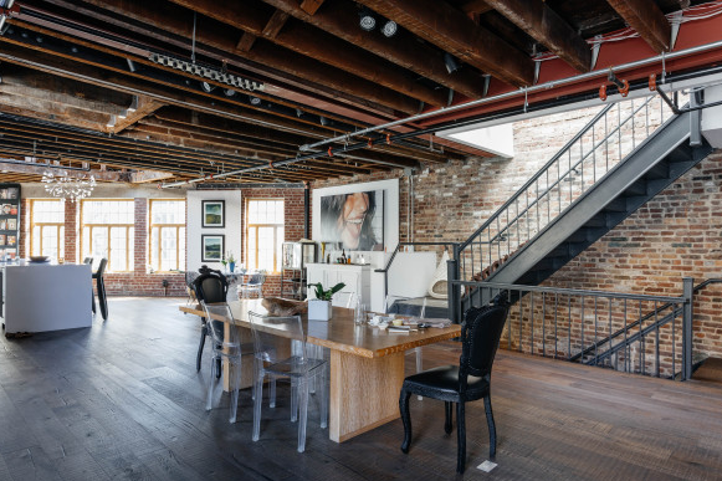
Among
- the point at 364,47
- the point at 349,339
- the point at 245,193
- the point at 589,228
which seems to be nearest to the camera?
the point at 349,339

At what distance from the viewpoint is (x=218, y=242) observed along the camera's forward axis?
11.9m

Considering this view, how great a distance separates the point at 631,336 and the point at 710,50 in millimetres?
3985

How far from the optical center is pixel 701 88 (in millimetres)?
4600

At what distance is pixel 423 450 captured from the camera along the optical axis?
299 centimetres

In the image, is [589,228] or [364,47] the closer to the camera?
[364,47]

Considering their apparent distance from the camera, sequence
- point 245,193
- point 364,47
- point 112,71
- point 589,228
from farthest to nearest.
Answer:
point 245,193
point 589,228
point 112,71
point 364,47

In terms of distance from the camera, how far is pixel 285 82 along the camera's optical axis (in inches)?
174

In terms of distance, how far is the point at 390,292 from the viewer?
8.19 meters

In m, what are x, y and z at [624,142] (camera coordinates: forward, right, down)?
(6.48, 3.54, -1.32)

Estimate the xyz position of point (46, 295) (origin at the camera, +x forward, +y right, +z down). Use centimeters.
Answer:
(691, -475, 83)

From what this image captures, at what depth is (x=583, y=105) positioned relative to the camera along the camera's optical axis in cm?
465

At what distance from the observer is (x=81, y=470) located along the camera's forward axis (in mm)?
2632

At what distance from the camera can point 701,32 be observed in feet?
11.6

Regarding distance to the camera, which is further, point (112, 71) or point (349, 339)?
point (112, 71)

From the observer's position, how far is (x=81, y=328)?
7.11 meters

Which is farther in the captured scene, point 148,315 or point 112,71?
point 148,315

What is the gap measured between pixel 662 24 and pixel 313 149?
4776 mm

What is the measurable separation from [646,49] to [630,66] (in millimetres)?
235

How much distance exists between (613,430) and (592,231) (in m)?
3.15

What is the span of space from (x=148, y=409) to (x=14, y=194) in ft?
37.2

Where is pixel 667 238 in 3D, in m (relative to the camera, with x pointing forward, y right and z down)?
(6.16, 3.93, -0.03)

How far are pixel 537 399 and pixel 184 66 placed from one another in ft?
13.1
